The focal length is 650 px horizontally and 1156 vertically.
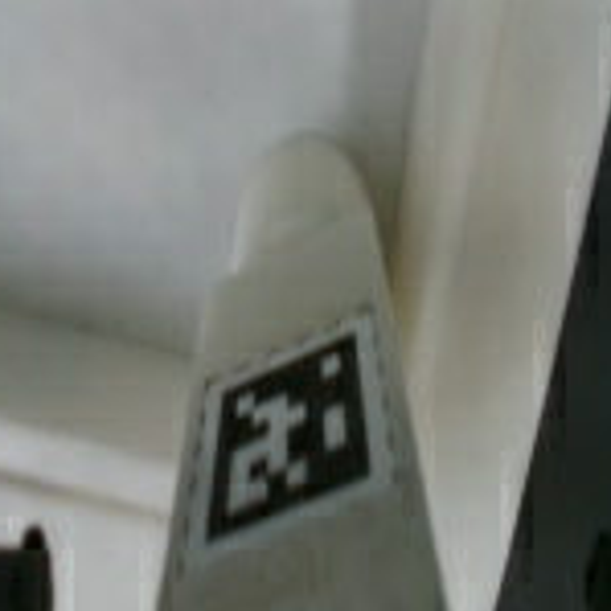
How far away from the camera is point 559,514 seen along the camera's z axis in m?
0.171

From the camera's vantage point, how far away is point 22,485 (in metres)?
0.132

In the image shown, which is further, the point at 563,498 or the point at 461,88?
the point at 563,498

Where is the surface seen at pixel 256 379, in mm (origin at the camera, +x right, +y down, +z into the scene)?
(-7, 6, 94)

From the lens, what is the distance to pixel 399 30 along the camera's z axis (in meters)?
0.137

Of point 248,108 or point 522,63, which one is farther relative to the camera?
point 248,108

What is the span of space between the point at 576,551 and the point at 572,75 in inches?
3.44

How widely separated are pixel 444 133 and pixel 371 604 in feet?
0.213

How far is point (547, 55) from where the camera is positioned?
113 millimetres

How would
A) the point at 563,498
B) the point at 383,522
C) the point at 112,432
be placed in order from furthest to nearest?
the point at 563,498 > the point at 112,432 > the point at 383,522

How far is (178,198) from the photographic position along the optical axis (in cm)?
14.5

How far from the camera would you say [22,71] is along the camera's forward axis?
136mm

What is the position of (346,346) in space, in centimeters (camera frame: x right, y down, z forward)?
(0.6, 0.3, 9.3)

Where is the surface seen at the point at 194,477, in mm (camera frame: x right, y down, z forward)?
(-14, 13, 85)

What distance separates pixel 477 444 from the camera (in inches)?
5.19

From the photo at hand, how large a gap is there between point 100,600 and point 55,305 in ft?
0.131

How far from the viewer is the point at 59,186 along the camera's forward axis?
14.3cm

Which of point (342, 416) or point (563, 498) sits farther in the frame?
point (563, 498)

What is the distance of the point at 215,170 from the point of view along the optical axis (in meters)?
0.143

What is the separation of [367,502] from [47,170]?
9.8cm

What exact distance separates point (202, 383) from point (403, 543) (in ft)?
0.130

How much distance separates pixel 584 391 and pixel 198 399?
0.107 metres

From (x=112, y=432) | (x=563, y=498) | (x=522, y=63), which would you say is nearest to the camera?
(x=522, y=63)
